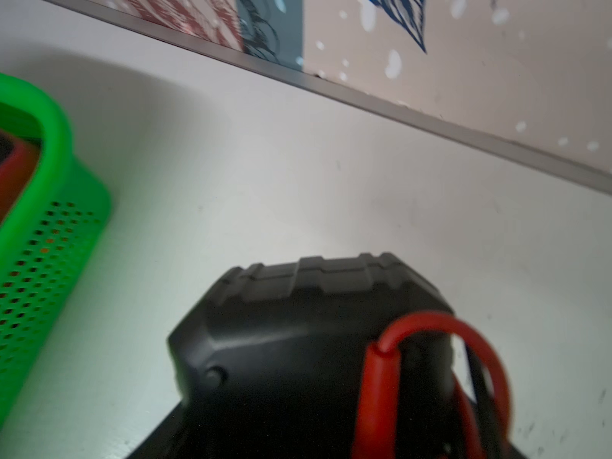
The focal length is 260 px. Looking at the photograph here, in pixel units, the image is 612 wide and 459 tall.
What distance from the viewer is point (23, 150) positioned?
206 mm

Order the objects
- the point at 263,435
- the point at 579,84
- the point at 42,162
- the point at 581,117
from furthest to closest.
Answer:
1. the point at 581,117
2. the point at 579,84
3. the point at 42,162
4. the point at 263,435

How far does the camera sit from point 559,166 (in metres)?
0.282

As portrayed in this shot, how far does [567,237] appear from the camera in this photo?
0.247 metres

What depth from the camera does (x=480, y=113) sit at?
296mm

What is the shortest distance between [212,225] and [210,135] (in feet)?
0.330

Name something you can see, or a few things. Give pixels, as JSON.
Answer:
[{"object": "black multimeter", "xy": [305, 329]}]

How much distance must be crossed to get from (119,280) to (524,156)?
0.454 metres

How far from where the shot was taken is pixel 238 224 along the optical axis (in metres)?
0.269

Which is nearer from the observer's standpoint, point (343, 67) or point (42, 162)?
point (42, 162)

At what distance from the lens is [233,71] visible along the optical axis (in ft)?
1.062

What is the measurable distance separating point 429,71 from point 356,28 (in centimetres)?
9.4

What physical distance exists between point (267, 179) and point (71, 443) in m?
0.266

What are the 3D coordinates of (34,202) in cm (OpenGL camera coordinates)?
(-17.3, 1.6, -17.7)

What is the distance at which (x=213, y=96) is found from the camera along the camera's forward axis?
314 millimetres

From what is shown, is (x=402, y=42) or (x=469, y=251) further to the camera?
(x=402, y=42)

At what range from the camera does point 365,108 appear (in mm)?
311

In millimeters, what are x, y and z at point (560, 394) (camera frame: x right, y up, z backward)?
(225, -136, -213)
